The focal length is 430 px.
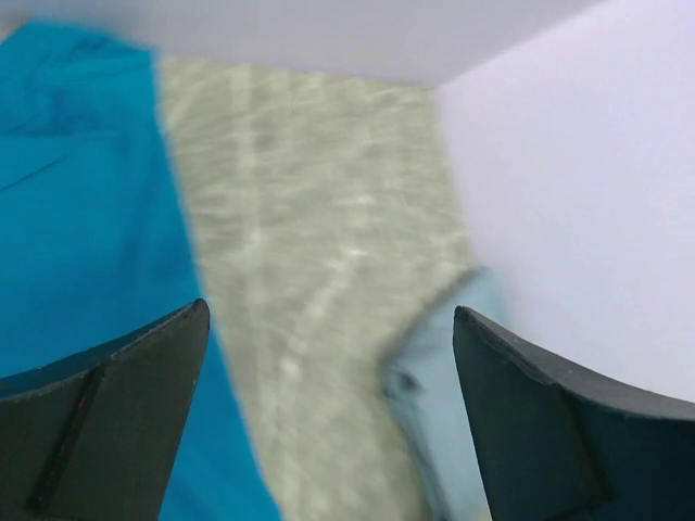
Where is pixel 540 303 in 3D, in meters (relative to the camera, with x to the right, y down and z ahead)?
(0.280, 0.058, 0.610)

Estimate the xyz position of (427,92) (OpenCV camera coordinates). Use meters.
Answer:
(0.117, -0.246, 0.610)

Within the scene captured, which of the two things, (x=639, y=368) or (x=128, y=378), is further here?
(x=639, y=368)

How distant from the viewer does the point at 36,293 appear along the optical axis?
24.3cm

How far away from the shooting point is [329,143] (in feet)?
1.466

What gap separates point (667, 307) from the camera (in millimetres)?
510

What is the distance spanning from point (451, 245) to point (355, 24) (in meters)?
0.320

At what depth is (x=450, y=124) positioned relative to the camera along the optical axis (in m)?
0.637

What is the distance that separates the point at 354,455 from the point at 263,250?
0.214m

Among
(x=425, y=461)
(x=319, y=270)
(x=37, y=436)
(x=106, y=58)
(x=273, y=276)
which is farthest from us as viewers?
(x=425, y=461)

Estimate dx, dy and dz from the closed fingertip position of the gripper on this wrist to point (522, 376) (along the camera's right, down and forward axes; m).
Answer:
(0.043, 0.006, -0.060)

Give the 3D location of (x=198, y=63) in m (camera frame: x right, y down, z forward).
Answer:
(-0.122, -0.164, 0.347)

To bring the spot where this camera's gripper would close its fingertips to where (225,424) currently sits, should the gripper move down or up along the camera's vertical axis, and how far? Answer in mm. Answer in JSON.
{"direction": "down", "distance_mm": 102}

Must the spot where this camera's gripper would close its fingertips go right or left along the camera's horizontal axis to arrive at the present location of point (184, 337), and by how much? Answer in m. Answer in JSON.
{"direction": "left", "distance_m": 0.043}

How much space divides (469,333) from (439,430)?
35.6 centimetres

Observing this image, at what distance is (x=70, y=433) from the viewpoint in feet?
0.250

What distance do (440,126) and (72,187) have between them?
1.710ft

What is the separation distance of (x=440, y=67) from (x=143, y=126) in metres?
0.405

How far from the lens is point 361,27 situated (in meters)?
0.386

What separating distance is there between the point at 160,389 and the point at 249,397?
0.777 ft

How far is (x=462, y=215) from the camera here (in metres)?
0.632

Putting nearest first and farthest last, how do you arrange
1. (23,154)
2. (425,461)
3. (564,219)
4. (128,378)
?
1. (128,378)
2. (23,154)
3. (425,461)
4. (564,219)

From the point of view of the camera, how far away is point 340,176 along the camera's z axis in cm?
45.0

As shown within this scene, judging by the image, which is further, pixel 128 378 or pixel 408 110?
pixel 408 110

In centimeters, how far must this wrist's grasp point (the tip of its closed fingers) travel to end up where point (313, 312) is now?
24.9

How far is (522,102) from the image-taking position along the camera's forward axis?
1.848 feet
